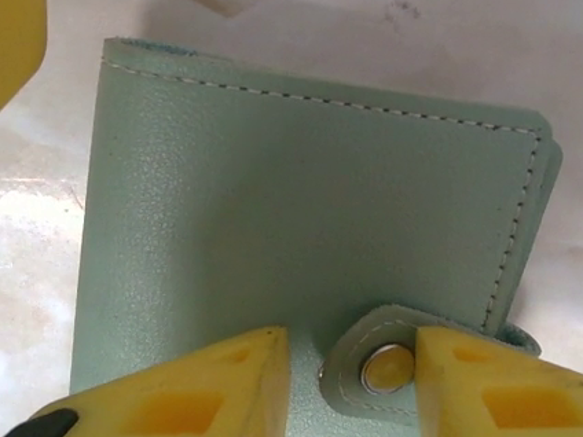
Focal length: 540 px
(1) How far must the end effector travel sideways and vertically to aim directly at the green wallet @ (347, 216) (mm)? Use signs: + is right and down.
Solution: [-1, -26]
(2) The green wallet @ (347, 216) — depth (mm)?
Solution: 85
